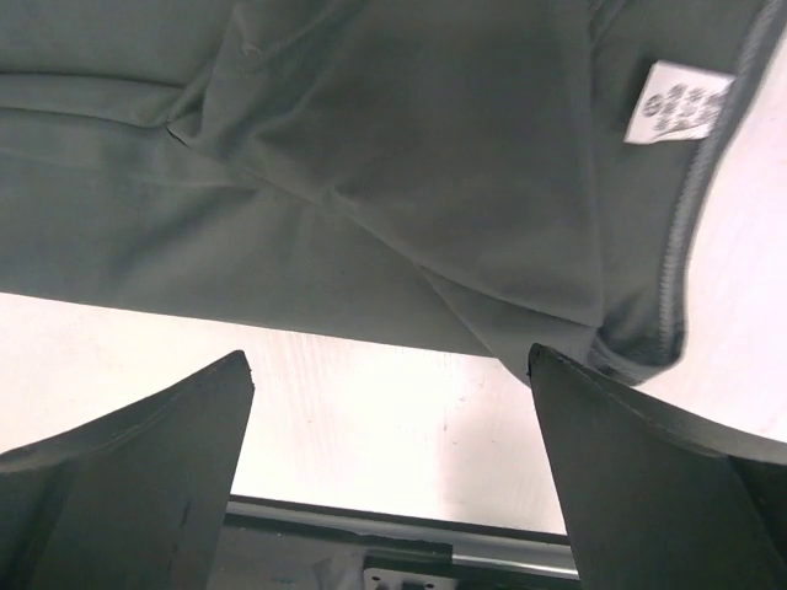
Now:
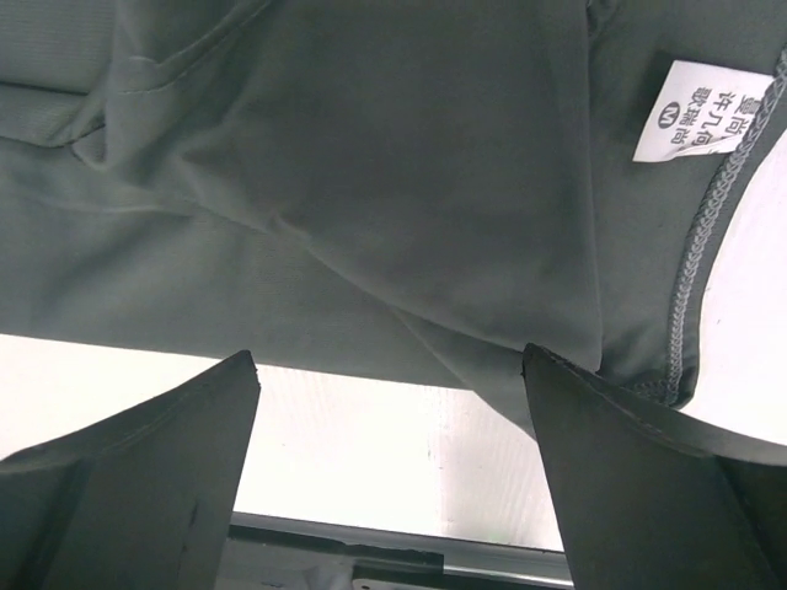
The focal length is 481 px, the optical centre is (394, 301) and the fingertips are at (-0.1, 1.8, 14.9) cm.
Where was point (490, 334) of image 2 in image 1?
[509, 295]
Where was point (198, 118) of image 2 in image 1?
[276, 104]
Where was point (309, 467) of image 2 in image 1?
[329, 447]
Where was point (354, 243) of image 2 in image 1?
[396, 214]
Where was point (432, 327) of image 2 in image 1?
[458, 289]
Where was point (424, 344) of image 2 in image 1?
[450, 307]
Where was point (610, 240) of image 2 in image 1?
[609, 215]
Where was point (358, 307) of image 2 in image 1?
[392, 275]
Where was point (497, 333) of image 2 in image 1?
[515, 294]
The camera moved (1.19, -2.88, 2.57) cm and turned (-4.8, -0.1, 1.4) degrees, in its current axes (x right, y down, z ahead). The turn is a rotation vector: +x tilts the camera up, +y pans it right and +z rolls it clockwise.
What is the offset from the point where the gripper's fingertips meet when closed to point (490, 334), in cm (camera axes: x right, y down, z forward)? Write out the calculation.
Same point in image 1: (509, 295)
Lens distortion: small
With the camera's turn undone = (509, 295) rotated by (4.8, 0.1, -1.4) degrees = (510, 252)
Disparity in y = 252 − 334 = -82 px
Pixels from centre = 252 − 301 = -49 px
Depth = (focal length × move down − pixels from centre × move ahead) / disparity = (481 × (-2.88) − (-49) × 2.57) / (-82) = (-1385.28 − (-125.93)) / (-82) = -1259.35 / (-82) = 15.4 cm
Right of the camera = (x − centre x) × depth / focal length = (490 − 394) × 15.4 / 481 = 3.1 cm
Down from the camera = (y − centre y) × depth / focal length = (334 − 301) × 15.4 / 481 = 1.1 cm
Offset = (right, down, depth) − fingertips = (3.1, 1.1, 15.4) − (-0.1, 1.8, 14.9) = (3.2, -0.7, 0.5) cm
Would the fingertips close on that exact spot? maybe
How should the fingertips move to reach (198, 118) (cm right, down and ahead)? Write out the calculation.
Same point in image 1: (276, 104)
Lens distortion: small
With the camera's turn undone = (276, 104) rotated by (4.8, 0.1, -1.4) degrees = (267, 58)
Disparity in x = 267 − 198 = 69 px
Pixels from centre = 267 − 394 = -127 px
Depth = (focal length × move right − pixels from centre × move ahead) / disparity = (481 × 1.19 − (-127) × 2.57) / 69 = (572.39 − (-326.39)) / 69 = 898.78 / 69 = 13.0 cm
Right of the camera = (x − centre x) × depth / focal length = (198 − 394) × 13.0 / 481 = -5.3 cm
Down from the camera = (y − centre y) × depth / focal length = (118 − 301) × 13.0 / 481 = -4.9 cm
Offset = (right, down, depth) − fingertips = (-5.3, -4.9, 13.0) − (-0.1, 1.8, 14.9) = (-5.2, -6.7, -1.9) cm
Would the fingertips close on that exact spot? no
